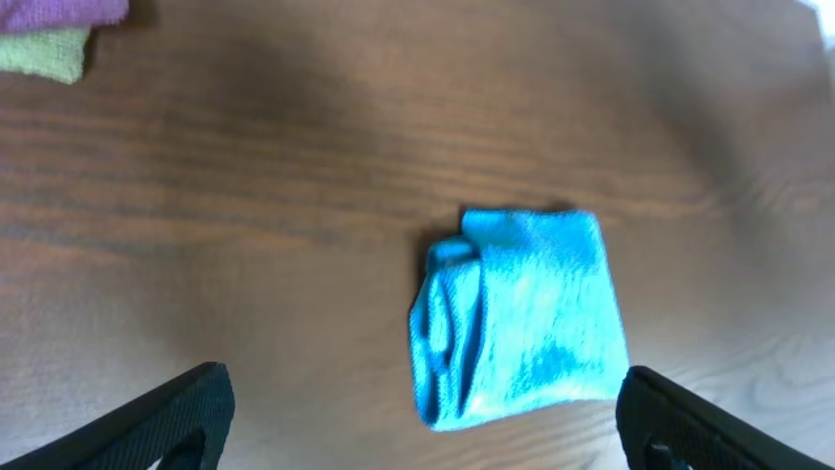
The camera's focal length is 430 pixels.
Q: Does the lime-green cloth at (45,52) lie left or right of the jaws?
A: left
Q: Where's the blue cloth at (517,330) relative to the claw, left or right?
A: right
Q: How far to go forward till I'm level with the blue cloth at (517,330)?
A: approximately 5.5 inches
Q: Along the approach direction, how far must the gripper still advance to reach the lime-green cloth at (45,52)?
A: approximately 4.9 inches
